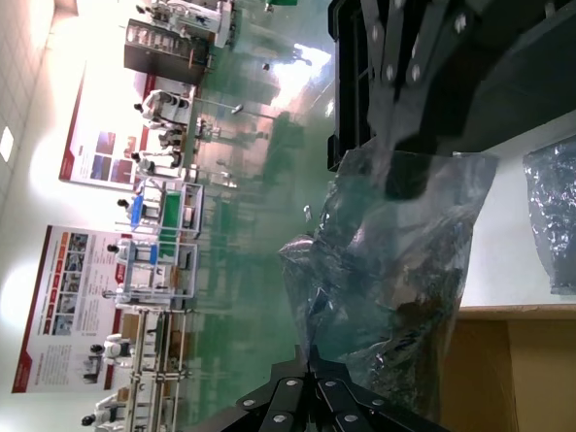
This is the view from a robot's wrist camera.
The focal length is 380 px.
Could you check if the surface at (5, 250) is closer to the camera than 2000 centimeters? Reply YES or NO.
YES
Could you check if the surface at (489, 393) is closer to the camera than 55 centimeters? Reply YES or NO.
YES
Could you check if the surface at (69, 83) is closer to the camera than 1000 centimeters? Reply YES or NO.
YES
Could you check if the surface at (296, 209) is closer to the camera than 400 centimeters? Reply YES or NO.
YES
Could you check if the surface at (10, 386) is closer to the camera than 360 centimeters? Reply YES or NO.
NO
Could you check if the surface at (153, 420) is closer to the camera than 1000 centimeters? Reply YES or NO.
YES
